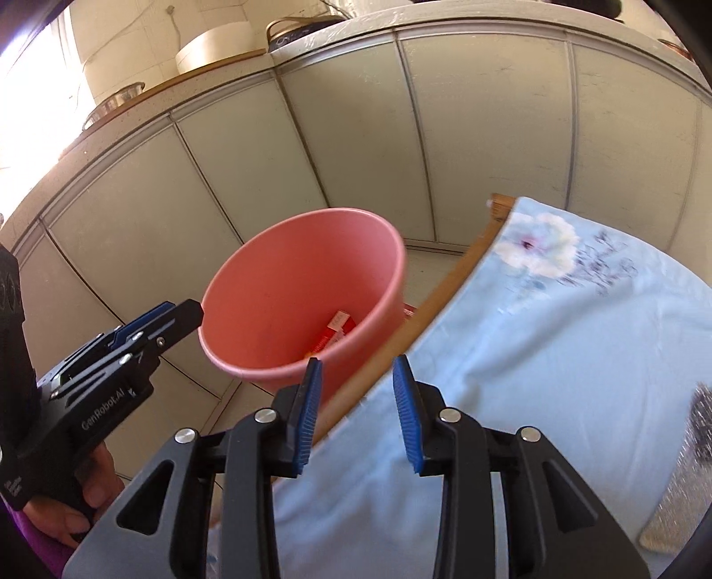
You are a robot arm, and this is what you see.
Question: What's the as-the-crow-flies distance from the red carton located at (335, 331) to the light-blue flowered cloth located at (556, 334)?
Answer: 31.3 centimeters

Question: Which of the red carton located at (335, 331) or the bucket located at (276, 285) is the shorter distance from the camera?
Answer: the bucket

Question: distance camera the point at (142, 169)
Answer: 38.9 centimeters

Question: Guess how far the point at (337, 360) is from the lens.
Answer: 18.9 centimeters

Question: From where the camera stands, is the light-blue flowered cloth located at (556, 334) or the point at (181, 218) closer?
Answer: the light-blue flowered cloth located at (556, 334)

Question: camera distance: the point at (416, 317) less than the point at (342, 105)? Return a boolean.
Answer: true

